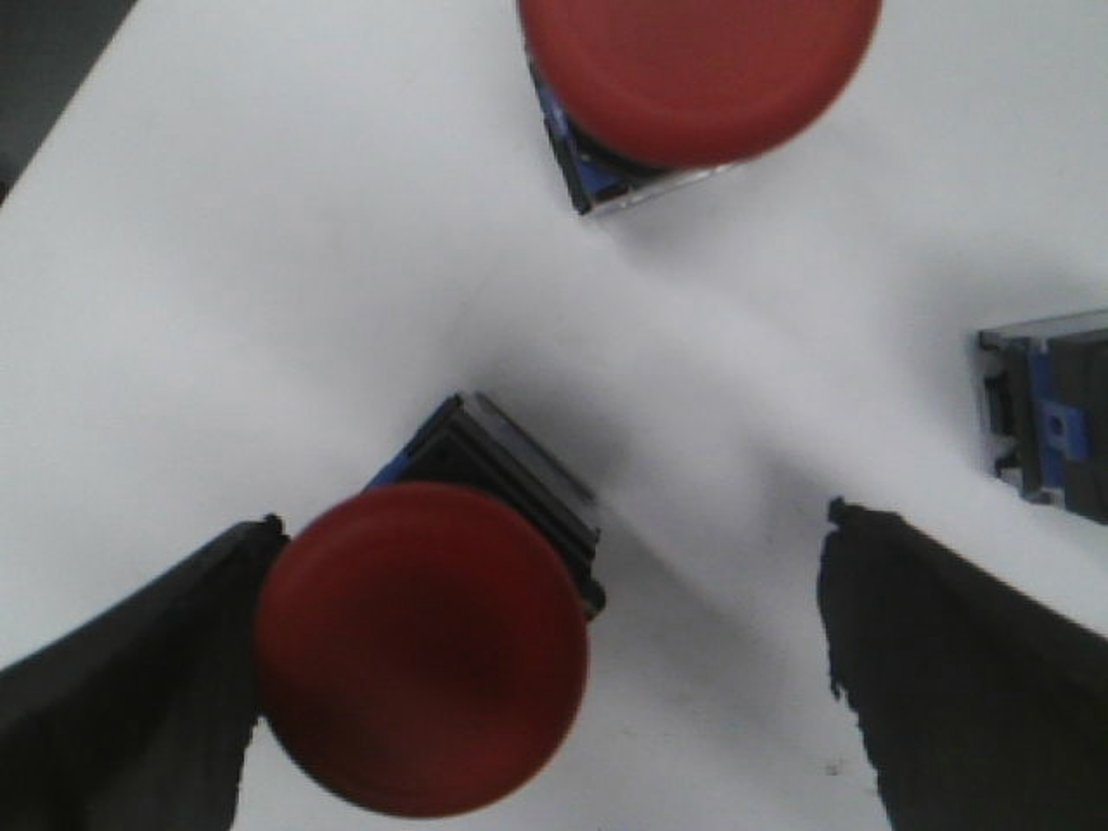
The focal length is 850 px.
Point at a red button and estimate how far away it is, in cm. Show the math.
Position in the image: (421, 644)
Opposite edges: (257, 650), (586, 650)
Apparent span = 586 - 257 = 329 px
Physical span ≈ 3.7 cm
Distance from the camera = focal length · physical span / apparent span = 850 · 3.7 / 329 = 9.6 cm
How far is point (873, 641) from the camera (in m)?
0.101
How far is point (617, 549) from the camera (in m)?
0.170
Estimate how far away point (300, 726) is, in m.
0.097
